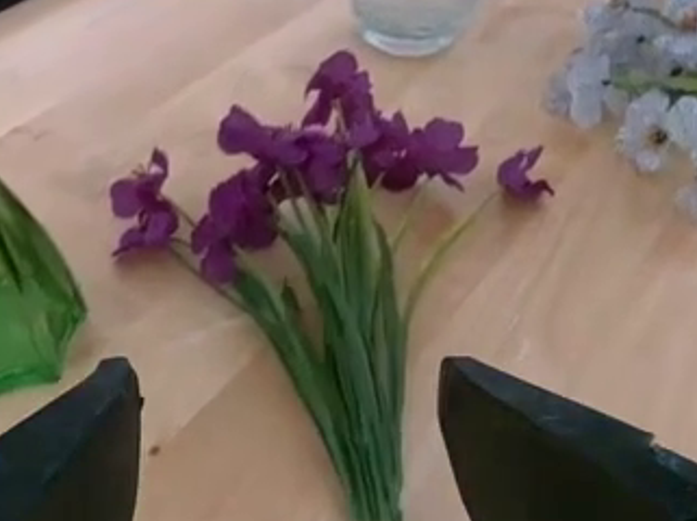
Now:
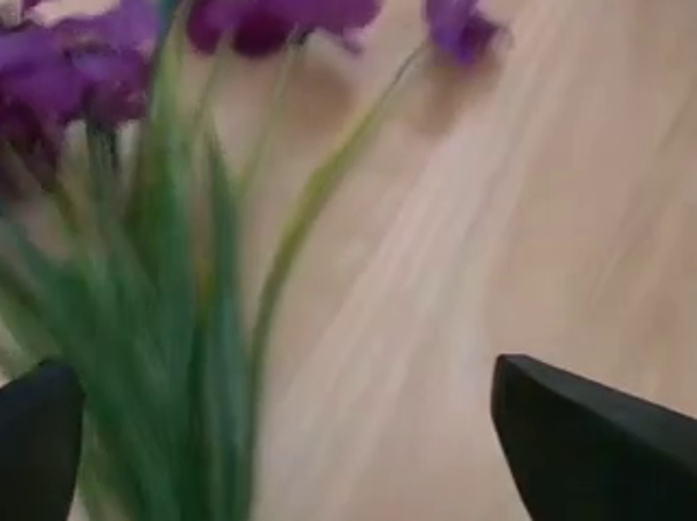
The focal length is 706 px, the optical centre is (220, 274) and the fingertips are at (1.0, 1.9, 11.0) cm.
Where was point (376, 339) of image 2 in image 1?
[473, 337]
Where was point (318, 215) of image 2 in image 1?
[437, 270]
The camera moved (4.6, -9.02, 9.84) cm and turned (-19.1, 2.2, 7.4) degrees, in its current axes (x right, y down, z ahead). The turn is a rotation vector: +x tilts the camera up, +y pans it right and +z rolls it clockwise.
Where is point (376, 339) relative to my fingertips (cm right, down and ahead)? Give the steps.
Match in image 1: (473, 337)
Lens distortion: small
With the camera's turn undone = (473, 337) rotated by (19.1, -2.2, -7.4) degrees = (441, 67)
Shift in y = 67 - 339 = -272 px
Pixels from centre = 67 - 274 = -207 px
Depth = (focal length × move down - pixels from centre × move ahead) / shift = (706 × (-9.02) - (-207) × 9.84) / (-272) = (-6368.12 - (-2036.88)) / (-272) = -4331.24 / (-272) = 15.9 cm
Right of the camera = (x - centre x) × depth / focal length = (376 - 220) × 15.9 / 706 = 3.5 cm
Down from the camera = (y - centre y) × depth / focal length = (339 - 274) × 15.9 / 706 = 1.5 cm
From the fingertips = (right, down, depth) - fingertips = (3.5, 1.5, 15.9) - (1.0, 1.9, 11.0) = (2.5, -0.4, 4.9) cm
Would the fingertips close on that exact spot? no
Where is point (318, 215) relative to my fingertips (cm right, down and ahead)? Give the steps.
Match in image 1: (437, 270)
Lens distortion: small
With the camera's turn undone = (437, 270) rotated by (19.1, -2.2, -7.4) degrees = (403, -2)
Shift in y = -2 - 215 = -217 px
Pixels from centre = -2 - 274 = -276 px
Depth = (focal length × move down - pixels from centre × move ahead) / shift = (706 × (-9.02) - (-276) × 9.84) / (-217) = (-6368.12 - (-2715.84)) / (-217) = -3652.28 / (-217) = 16.8 cm
Right of the camera = (x - centre x) × depth / focal length = (318 - 220) × 16.8 / 706 = 2.3 cm
Down from the camera = (y - centre y) × depth / focal length = (215 - 274) × 16.8 / 706 = -1.4 cm
From the fingertips = (right, down, depth) - fingertips = (2.3, -1.4, 16.8) - (1.0, 1.9, 11.0) = (1.3, -3.3, 5.8) cm
Would the fingertips close on that exact spot? no
